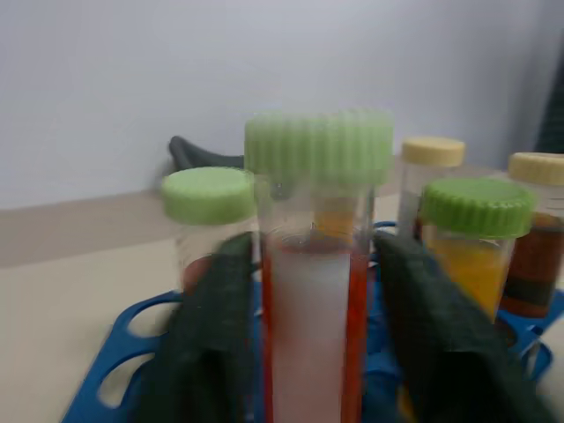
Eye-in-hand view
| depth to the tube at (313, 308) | 0.089 meters |
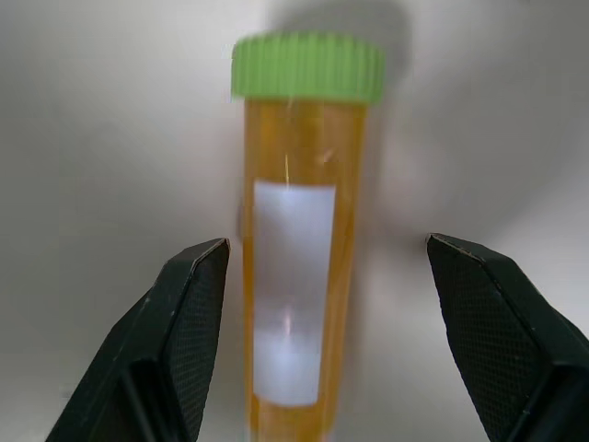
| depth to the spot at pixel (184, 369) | 0.065 meters |
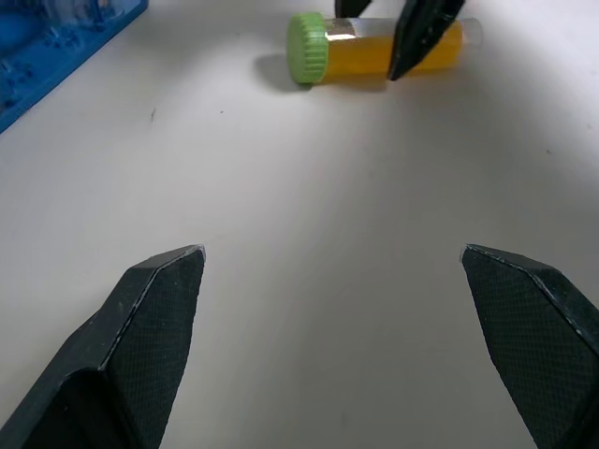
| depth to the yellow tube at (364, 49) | 0.198 meters |
